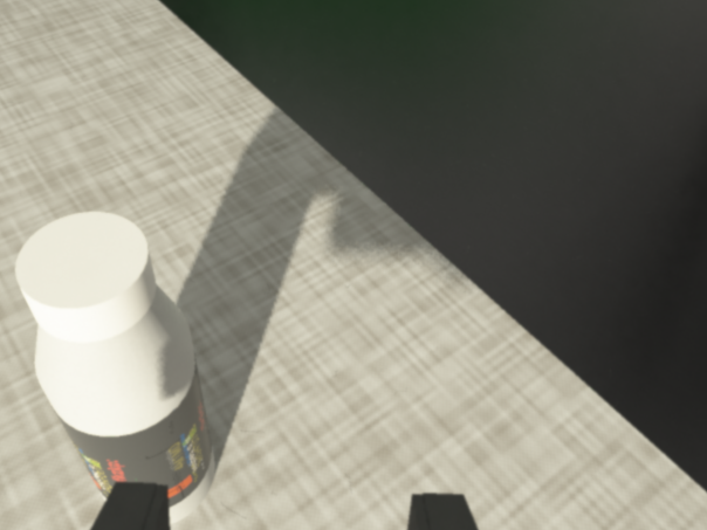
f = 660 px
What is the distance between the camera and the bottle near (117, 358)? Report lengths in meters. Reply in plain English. The bottle near (117, 358) has a depth from the camera of 0.157 m.
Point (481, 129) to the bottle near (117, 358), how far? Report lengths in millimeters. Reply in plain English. Point (481, 129) and the bottle near (117, 358) sit about 1404 mm from each other.
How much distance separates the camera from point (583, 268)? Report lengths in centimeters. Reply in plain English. In this image, the depth of point (583, 268) is roughly 123.4 cm.
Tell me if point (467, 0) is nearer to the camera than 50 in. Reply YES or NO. NO
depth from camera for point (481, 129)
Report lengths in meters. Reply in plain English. The z-distance from the camera to point (481, 129) is 1.480 m.
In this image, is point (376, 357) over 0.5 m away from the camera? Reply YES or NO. NO
